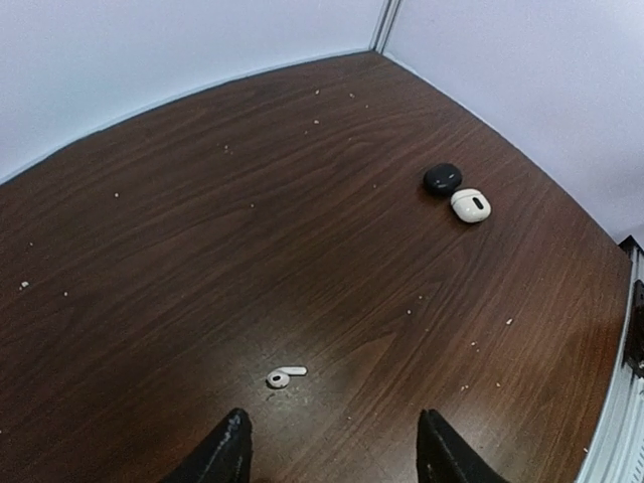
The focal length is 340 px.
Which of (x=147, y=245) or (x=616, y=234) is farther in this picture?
(x=616, y=234)

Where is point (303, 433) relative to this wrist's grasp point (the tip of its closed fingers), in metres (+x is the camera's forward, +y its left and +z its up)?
(0.142, 0.022, -0.086)

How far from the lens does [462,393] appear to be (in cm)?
27.8

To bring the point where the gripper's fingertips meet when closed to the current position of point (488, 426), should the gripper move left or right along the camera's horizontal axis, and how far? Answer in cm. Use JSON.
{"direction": "right", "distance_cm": 14.5}

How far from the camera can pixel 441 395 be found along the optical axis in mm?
273

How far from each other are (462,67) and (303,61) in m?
0.334

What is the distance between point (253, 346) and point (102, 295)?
0.147m

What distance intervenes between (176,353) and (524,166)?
60.0cm

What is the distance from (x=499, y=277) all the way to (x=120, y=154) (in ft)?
1.578

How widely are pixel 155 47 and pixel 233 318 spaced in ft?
1.246

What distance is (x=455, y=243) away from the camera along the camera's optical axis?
380 millimetres

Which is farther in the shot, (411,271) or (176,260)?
(411,271)

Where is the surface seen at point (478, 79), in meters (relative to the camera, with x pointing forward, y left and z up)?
(0.598, -0.307, 0.357)

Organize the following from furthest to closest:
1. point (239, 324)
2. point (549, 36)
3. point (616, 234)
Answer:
1. point (616, 234)
2. point (549, 36)
3. point (239, 324)

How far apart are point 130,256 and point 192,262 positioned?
64 mm

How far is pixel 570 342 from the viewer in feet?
1.100

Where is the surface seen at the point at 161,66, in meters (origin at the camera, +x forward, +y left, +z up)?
(0.392, 0.241, 0.263)

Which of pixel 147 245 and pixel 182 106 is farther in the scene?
pixel 182 106

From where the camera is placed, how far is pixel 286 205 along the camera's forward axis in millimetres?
355

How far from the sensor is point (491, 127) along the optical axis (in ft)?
2.069

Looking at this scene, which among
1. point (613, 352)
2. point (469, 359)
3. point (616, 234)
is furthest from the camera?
point (616, 234)

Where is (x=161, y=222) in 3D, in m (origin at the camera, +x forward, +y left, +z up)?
(0.310, 0.169, 0.029)

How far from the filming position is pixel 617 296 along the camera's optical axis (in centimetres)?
40.5

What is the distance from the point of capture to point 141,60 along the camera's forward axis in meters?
0.362

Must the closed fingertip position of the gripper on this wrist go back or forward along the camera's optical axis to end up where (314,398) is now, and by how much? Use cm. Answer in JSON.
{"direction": "forward", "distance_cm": 15.9}

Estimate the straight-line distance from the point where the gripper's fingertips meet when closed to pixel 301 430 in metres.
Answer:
0.167

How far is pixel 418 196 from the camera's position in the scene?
1.343 feet
